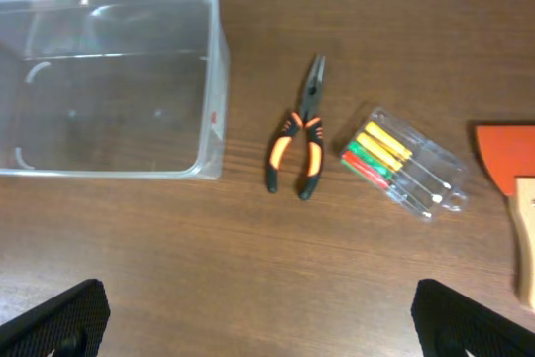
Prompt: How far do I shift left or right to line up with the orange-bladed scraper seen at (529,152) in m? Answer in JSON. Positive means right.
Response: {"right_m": 0.269}

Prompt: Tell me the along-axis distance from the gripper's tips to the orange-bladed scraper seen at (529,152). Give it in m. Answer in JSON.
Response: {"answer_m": 0.228}

